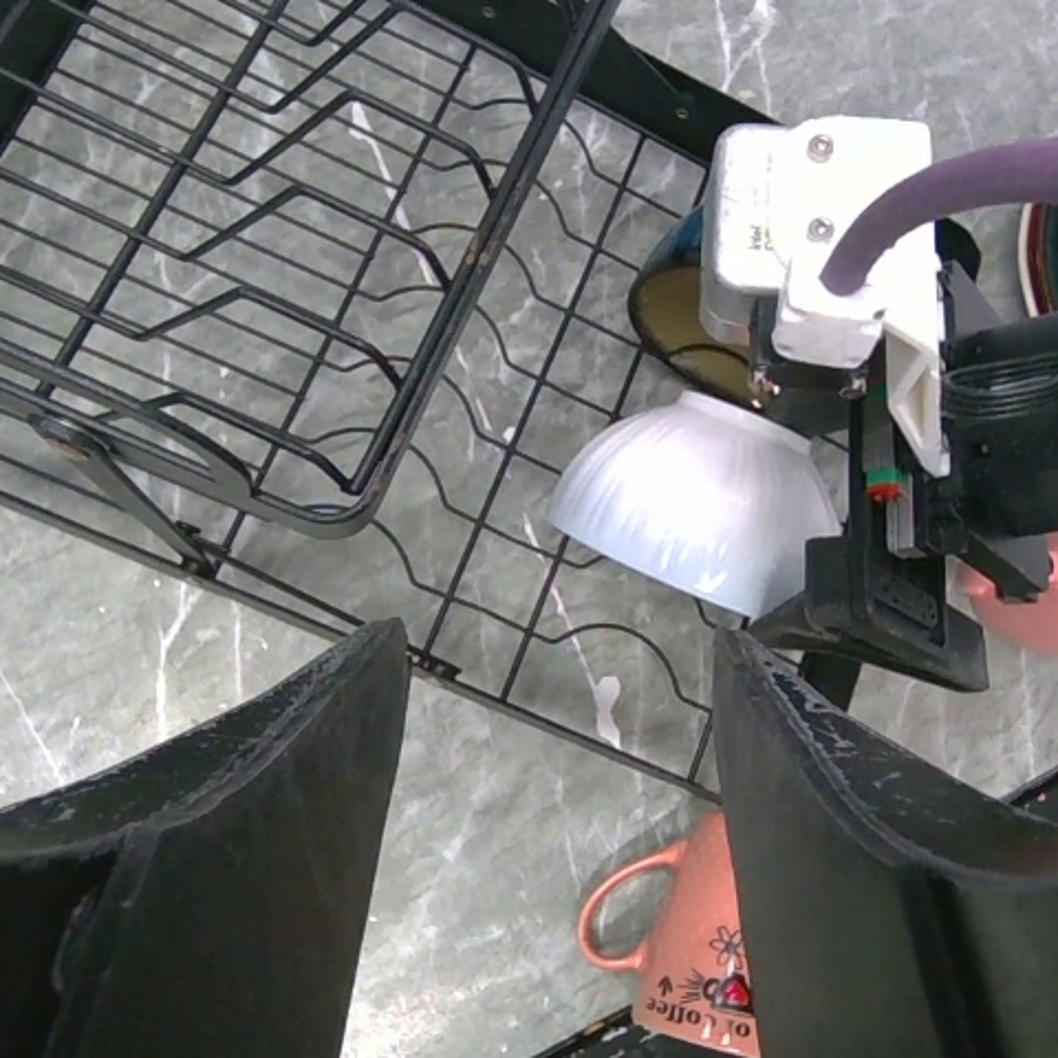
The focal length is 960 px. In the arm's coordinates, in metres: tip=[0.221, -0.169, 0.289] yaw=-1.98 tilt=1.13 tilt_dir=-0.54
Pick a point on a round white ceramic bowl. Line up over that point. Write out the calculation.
Round white ceramic bowl: at (693, 501)
Where the gripper would land: (411, 710)
Error right in the image ~ 0.080 m
Error up in the image ~ 0.067 m
Image right, in the arm's axes = (cos(yaw), sin(yaw)) = (cos(-1.98), sin(-1.98)) = (-0.398, -0.917)
Image up, in the arm's axes = (-sin(yaw), cos(yaw)) = (0.917, -0.398)
Move = error right * image right + error up * image up = 0.080 * (-0.398, -0.917) + 0.067 * (0.917, -0.398) = (0.030, -0.100) m
New position = tip + move = (0.221, -0.169) + (0.030, -0.100) = (0.251, -0.269) m
Distance to move = sqrt(0.030**2 + (-0.100)**2) = 0.104 m
Already lined up (within 0.02 m)? 0.104 >= 0.02, so no
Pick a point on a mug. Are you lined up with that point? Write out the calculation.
Mug: at (686, 959)
Where the gripper would land: (411, 710)
Error right in the image ~ 0.105 m
Error up in the image ~ -0.095 m
Image right, in the arm's axes = (cos(yaw), sin(yaw)) = (cos(-1.98), sin(-1.98)) = (-0.398, -0.917)
Image up, in the arm's axes = (-sin(yaw), cos(yaw)) = (0.917, -0.398)
Move = error right * image right + error up * image up = 0.105 * (-0.398, -0.917) + (-0.095) * (0.917, -0.398) = (-0.129, -0.058) m
New position = tip + move = (0.221, -0.169) + (-0.129, -0.058) = (0.092, -0.227) m
Distance to move = sqrt((-0.129)**2 + (-0.058)**2) = 0.141 m
Lined up (within 0.02 m)? 0.141 >= 0.02, so no
